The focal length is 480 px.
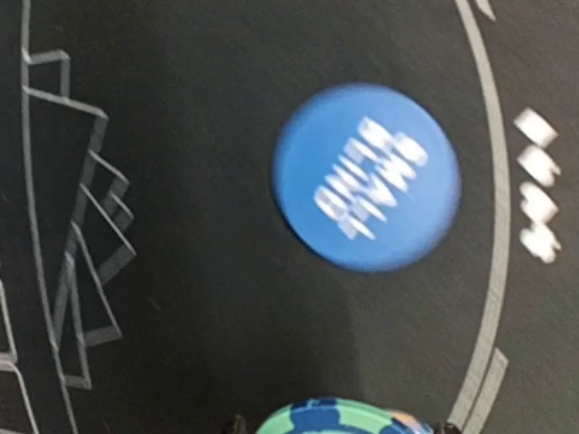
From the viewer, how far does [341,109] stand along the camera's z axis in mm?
125

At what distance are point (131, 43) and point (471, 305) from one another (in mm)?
128

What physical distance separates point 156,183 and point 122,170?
0.012 m

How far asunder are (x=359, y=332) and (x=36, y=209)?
0.367 ft

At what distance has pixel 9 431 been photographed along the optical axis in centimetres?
16.2

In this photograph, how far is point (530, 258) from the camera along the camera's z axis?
0.125 metres

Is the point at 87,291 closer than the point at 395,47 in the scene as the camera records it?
No

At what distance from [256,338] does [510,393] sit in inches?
3.17

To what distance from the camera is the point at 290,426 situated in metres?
0.083

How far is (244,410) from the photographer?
5.63 inches

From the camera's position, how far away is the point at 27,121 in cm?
14.3

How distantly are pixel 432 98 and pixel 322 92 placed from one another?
30mm

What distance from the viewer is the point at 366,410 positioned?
80 millimetres

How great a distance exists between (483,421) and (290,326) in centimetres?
6.9

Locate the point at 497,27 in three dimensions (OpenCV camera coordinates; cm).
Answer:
(5.8, -5.4, 11.9)

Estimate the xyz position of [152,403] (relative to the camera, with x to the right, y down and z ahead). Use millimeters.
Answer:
(-47, 62, 148)

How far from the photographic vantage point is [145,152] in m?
0.138

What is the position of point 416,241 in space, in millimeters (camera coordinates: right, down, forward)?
(34, 7, 126)

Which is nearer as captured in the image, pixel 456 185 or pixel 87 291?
pixel 456 185

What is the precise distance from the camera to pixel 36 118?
0.142 m
